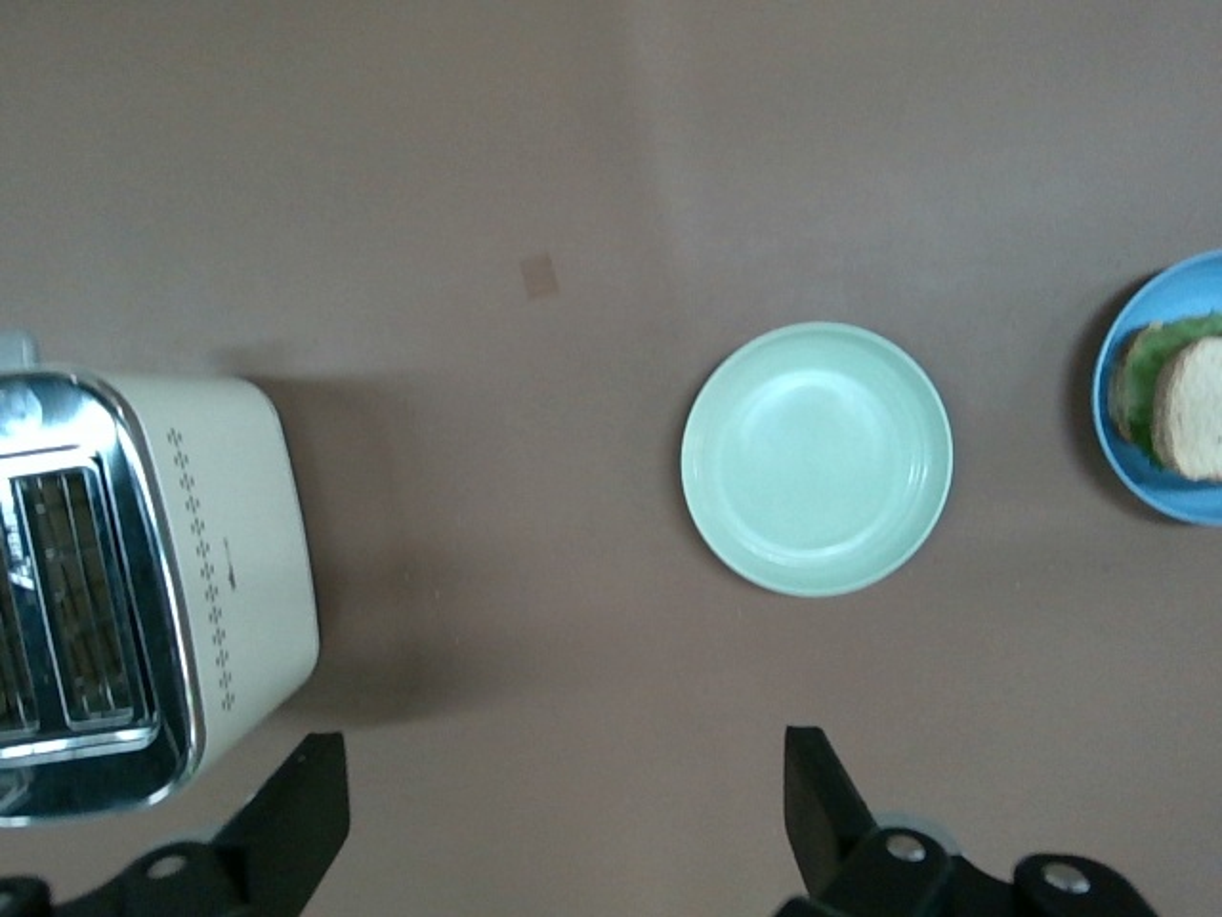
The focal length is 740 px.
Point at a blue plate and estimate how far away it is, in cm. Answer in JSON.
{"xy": [1186, 291], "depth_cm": 54.4}
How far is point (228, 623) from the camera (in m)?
0.439
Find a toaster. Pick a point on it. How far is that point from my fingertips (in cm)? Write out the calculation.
Where the fingertips would meet: at (570, 746), depth ≈ 16.4 cm
Toaster: at (159, 619), depth ≈ 39.8 cm
Forward = object depth - fingertip depth = 39.8 - 16.4 = 23.4 cm
Right of the fingertips ≈ -23.8 cm
Down from the fingertips ≈ 2.1 cm
Total distance = sqrt(forward^2 + right^2 + down^2) = sqrt(23.4^2 + (-23.8)^2 + 2.1^2) = 33.4 cm
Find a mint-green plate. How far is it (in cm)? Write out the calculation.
Location: (816, 438)
Opposite edges: (817, 323), (817, 595)
Apparent span = 595 - 323 = 272 px
Real span ≈ 20.2 cm
Distance = focal length * real span / apparent span = 740 * 20.2 / 272 = 55.0 cm
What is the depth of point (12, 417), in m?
0.383
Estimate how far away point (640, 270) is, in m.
0.553
